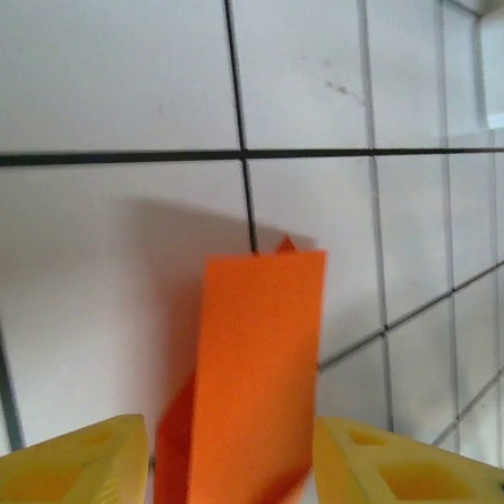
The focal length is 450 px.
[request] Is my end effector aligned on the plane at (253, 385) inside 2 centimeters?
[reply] no
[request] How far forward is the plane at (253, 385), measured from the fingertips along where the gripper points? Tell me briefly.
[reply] That'd be 5.8 centimeters.
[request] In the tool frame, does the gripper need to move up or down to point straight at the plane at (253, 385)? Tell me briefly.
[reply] Go down.
